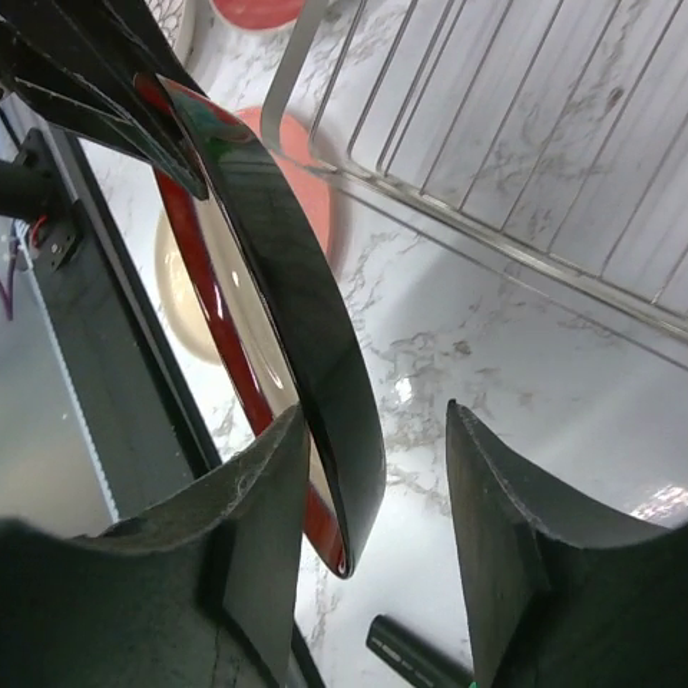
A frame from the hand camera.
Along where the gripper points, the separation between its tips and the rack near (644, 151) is 18.6cm.
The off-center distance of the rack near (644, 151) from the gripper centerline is 13.9cm to the right.
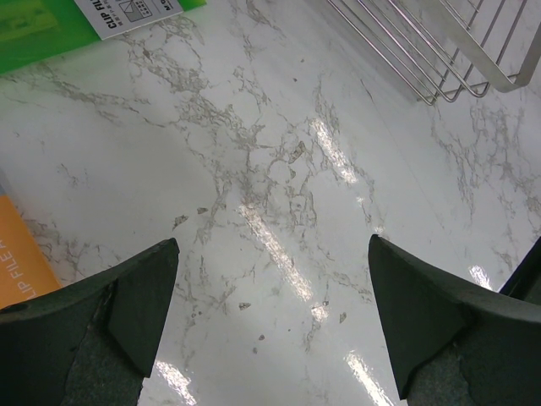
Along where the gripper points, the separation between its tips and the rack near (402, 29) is 32.1cm.
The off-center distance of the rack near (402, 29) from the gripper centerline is 15.1cm to the right.
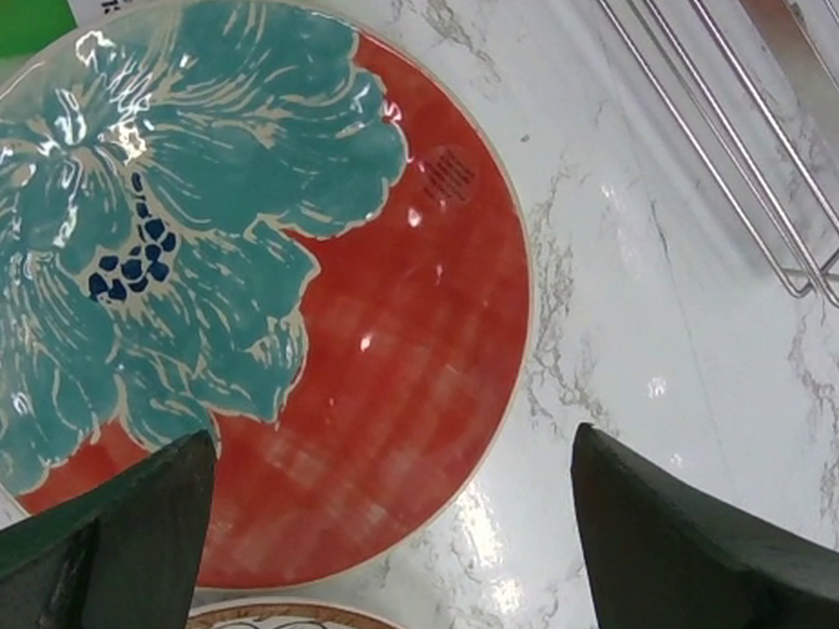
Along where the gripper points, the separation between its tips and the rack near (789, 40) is 13.6cm.
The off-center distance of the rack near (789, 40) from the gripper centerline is 12.4cm to the right.
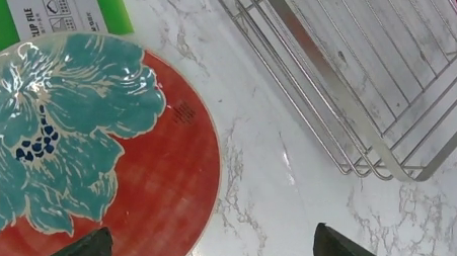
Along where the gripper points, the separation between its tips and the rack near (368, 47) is 34.5cm.
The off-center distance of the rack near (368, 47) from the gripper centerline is 18.3cm to the right.
